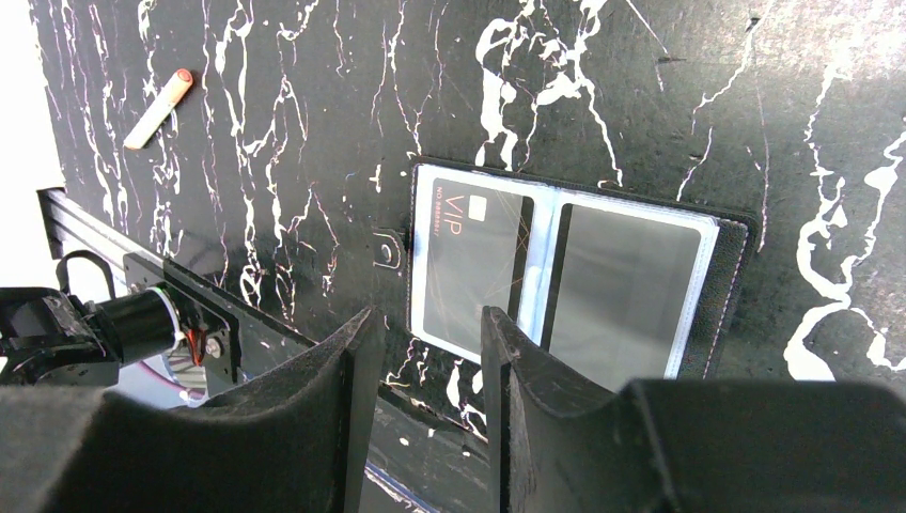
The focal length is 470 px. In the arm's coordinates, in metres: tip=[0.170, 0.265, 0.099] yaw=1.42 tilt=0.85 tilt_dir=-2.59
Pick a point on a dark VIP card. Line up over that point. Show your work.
Dark VIP card: at (480, 216)
Where the gripper would land: (532, 265)
Offset right in the image ≈ -0.027 m
Offset up in the image ≈ 0.019 m
Image right, in the arm's axes = (cos(yaw), sin(yaw)) = (cos(1.42), sin(1.42)) = (0.150, 0.989)
Image up, in the arm's axes = (-sin(yaw), cos(yaw)) = (-0.989, 0.150)
Move = offset right × image right + offset up × image up = -0.027 × (0.150, 0.989) + 0.019 × (-0.989, 0.150) = (-0.023, -0.024) m
New position = tip + move = (0.170, 0.265) + (-0.023, -0.024) = (0.147, 0.241) m
Distance to move = √((-0.023)² + (-0.024)²) = 0.033 m
Lined up already (within 0.02 m)? 0.033 ≥ 0.02, so no
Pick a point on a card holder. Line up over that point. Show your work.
Card holder: at (517, 234)
Where the gripper would land: (532, 265)
Offset right in the image ≈ -0.008 m
Offset up in the image ≈ 0.013 m
Image right, in the arm's axes = (cos(yaw), sin(yaw)) = (cos(1.42), sin(1.42)) = (0.150, 0.989)
Image up, in the arm's axes = (-sin(yaw), cos(yaw)) = (-0.989, 0.150)
Move = offset right × image right + offset up × image up = -0.008 × (0.150, 0.989) + 0.013 × (-0.989, 0.150) = (-0.014, -0.006) m
New position = tip + move = (0.170, 0.265) + (-0.014, -0.006) = (0.156, 0.259) m
Distance to move = √((-0.014)² + (-0.006)²) = 0.015 m
Lined up already (within 0.02 m)? 0.015 < 0.02, so yes
